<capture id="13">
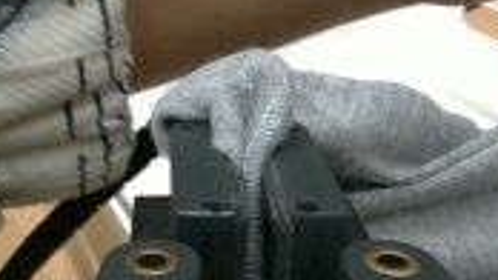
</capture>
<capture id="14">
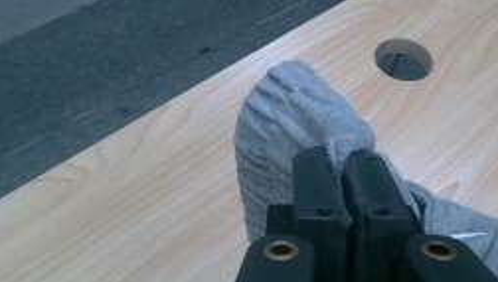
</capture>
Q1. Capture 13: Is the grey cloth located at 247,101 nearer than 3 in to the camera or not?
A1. no

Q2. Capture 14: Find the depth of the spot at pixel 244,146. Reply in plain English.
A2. 6.1 in or so.

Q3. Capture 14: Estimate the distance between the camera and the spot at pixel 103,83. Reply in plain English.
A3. Roughly 45.0 in from the viewpoint.

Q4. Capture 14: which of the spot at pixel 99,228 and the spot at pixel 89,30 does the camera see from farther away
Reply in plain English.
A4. The spot at pixel 89,30, by depth.

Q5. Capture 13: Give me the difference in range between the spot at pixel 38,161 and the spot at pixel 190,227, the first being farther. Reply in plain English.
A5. by 2.0 in

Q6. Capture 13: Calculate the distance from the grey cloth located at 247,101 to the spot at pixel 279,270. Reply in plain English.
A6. Approximately 1.6 in.

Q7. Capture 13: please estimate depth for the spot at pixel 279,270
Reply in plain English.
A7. The spot at pixel 279,270 sits about 3.2 in away.

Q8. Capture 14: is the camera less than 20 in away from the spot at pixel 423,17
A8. yes

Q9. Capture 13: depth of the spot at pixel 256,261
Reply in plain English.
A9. It's roughly 3.5 in from the lens.

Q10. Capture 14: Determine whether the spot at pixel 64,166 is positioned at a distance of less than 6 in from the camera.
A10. no

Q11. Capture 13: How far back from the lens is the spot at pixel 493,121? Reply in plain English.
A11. Looks like 17.1 in.

